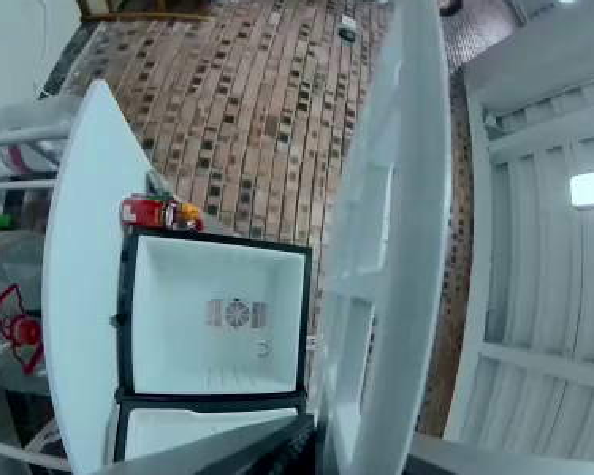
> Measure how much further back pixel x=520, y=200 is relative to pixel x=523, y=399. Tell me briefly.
18.9 inches more distance.
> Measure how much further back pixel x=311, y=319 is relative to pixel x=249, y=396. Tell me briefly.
18.3 inches more distance.
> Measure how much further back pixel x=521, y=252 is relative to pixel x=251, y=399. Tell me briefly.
34.0 inches more distance.
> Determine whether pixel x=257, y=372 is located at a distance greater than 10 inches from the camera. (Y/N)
Y.
